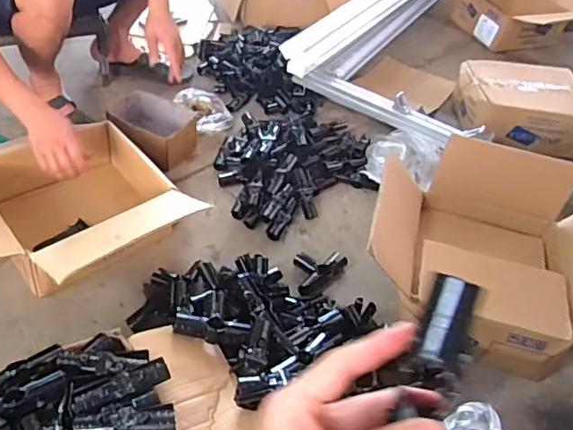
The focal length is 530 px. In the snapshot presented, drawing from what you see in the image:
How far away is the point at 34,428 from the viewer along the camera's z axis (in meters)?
0.669

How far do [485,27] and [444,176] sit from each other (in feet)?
4.044

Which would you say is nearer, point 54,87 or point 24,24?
point 24,24

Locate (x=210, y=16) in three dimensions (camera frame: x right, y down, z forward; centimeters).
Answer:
(-29.3, -76.4, 200.1)

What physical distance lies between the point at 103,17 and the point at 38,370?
1122 mm

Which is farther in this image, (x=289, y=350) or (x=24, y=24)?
(x=24, y=24)

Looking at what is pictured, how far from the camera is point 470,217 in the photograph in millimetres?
1210

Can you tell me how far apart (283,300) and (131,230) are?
1.034ft

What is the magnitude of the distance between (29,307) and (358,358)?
85.6 centimetres

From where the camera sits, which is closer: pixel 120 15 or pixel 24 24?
pixel 24 24

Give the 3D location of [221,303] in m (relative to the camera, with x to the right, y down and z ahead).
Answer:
(-0.110, 0.149, 0.878)

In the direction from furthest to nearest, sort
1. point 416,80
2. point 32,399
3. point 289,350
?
point 416,80
point 289,350
point 32,399

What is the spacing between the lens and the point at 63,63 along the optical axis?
1591mm

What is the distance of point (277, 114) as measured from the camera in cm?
157.5

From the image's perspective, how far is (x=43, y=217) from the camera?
3.561ft

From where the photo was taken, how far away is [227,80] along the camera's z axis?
5.330ft

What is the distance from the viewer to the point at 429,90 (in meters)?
1.885

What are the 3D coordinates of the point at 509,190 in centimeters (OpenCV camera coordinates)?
(47.6, -5.2, 117.5)

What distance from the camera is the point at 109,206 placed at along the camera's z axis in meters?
1.181

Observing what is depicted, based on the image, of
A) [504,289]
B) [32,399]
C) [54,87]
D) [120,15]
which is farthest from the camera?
[120,15]

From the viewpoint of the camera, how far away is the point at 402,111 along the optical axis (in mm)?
1400

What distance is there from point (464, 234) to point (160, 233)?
0.674 metres

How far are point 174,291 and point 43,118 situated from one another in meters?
0.450
